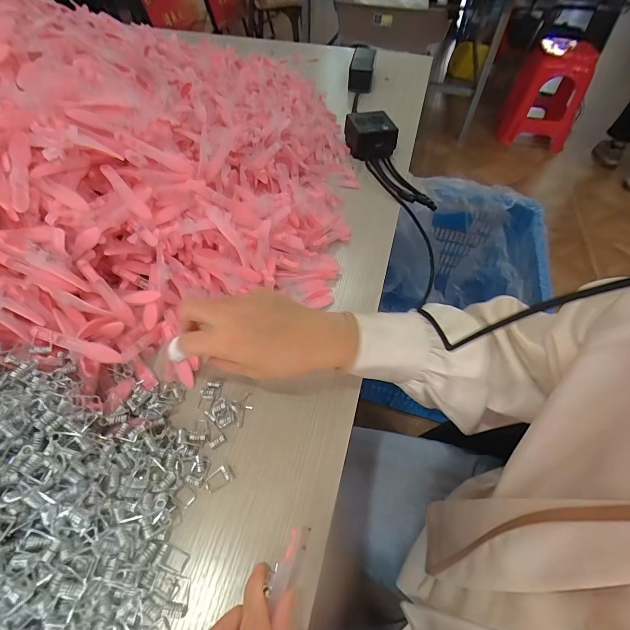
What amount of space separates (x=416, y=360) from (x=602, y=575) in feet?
0.573

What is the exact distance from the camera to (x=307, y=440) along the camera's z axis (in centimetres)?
32.4

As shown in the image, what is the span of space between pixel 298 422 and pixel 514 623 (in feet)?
0.670

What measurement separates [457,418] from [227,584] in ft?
0.787

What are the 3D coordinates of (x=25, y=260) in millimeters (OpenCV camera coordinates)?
(-264, -50, 316)

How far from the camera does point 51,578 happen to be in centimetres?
22.5

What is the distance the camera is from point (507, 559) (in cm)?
24.4

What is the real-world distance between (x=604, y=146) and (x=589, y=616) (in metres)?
2.448

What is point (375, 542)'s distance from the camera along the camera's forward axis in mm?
440

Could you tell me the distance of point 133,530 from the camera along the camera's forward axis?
259mm

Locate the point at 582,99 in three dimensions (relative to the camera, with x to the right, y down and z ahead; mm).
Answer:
(1428, -1152, 1847)

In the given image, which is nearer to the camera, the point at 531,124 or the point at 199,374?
the point at 199,374

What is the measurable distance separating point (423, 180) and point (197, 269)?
35.58 inches

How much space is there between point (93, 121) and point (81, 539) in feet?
1.247

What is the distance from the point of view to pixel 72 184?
0.354 m

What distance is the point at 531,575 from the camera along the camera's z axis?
0.726 ft

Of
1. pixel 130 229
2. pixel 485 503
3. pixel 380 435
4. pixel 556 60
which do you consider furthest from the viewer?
pixel 556 60

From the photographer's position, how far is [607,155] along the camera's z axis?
6.141 feet

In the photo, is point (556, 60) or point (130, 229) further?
point (556, 60)

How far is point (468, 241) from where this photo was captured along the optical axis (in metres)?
1.253

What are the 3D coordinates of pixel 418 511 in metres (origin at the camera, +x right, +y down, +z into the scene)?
(0.131, 0.250, 0.441)

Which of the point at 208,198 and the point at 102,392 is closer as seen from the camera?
the point at 102,392

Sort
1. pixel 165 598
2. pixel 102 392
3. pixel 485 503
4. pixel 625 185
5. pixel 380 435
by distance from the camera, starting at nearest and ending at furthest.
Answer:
pixel 165 598
pixel 485 503
pixel 102 392
pixel 380 435
pixel 625 185
